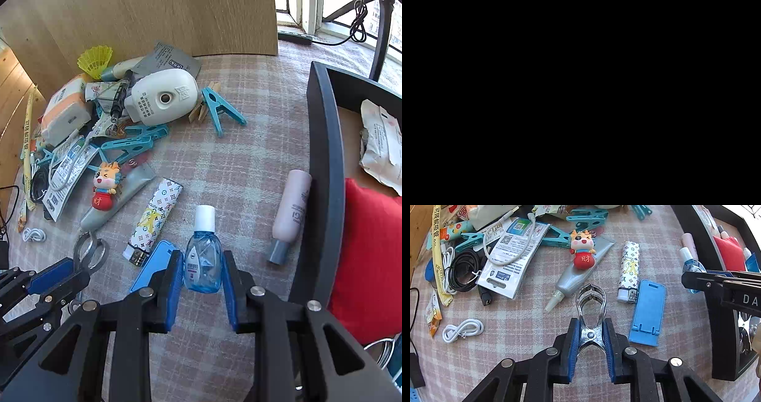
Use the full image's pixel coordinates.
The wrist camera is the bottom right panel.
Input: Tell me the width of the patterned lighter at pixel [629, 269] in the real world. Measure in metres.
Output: 0.022 metres
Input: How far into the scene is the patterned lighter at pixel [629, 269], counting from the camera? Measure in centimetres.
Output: 16.2 centimetres
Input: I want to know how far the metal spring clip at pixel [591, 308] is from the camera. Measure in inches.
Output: 6.0 inches
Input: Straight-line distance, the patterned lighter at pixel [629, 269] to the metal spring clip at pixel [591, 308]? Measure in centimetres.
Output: 6.0 centimetres
